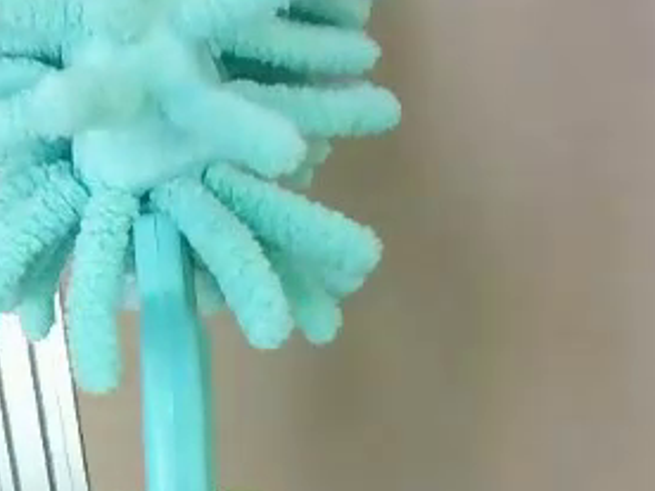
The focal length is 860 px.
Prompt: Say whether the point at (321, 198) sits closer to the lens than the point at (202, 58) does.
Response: No

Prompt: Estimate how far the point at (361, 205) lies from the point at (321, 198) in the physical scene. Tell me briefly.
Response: About 1.7 cm apart.

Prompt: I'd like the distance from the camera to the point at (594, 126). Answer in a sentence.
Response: The depth is 34.4 cm.

